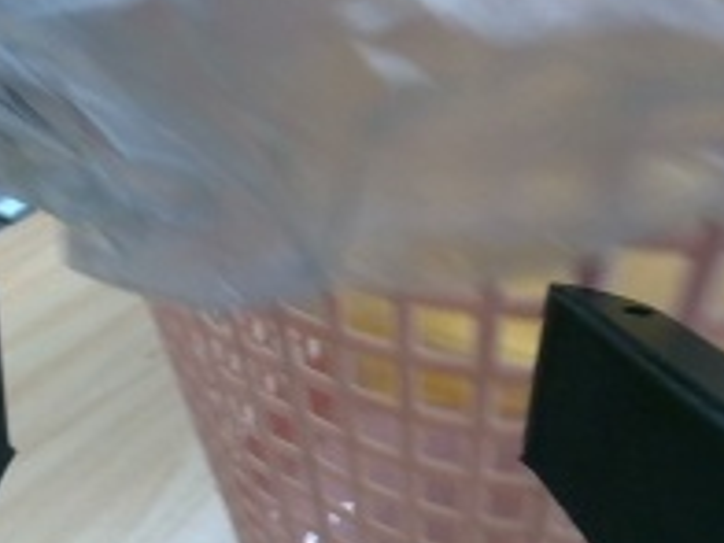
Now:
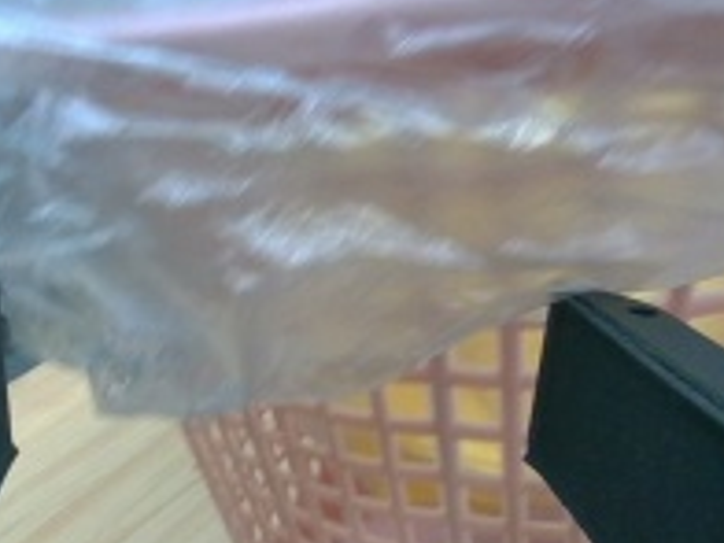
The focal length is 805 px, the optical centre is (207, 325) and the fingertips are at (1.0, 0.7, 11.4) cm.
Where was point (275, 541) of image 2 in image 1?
[244, 436]
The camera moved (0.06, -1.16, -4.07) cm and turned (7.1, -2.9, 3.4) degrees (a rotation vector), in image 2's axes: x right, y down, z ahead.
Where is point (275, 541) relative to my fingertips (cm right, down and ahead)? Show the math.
Same point in image 1: (244, 436)
Lens distortion: small
Corrected for the turn = (244, 436) rotated by (-7.1, 2.9, -3.4) degrees = (296, 537)
Shift in x = 296 - 275 = 21 px
Pixels from centre = 296 - 207 = 89 px
Depth = (focal length * move right - pixels from centre * move ahead) / shift = (805 * 0.06 - 89 * (-4.07)) / 21 = (48.3 - (-362.23)) / 21 = 410.53 / 21 = 19.5 cm
Right of the camera = (x - centre x) * depth / focal length = (275 - 207) * 19.5 / 805 = 1.6 cm
Down from the camera = (y - centre y) * depth / focal length = (541 - 325) * 19.5 / 805 = 5.2 cm
From the fingertips = (right, down, depth) - fingertips = (1.6, 5.2, 19.5) - (1.0, 0.7, 11.4) = (0.6, 4.5, 8.1) cm
Would the fingertips close on that exact spot? no
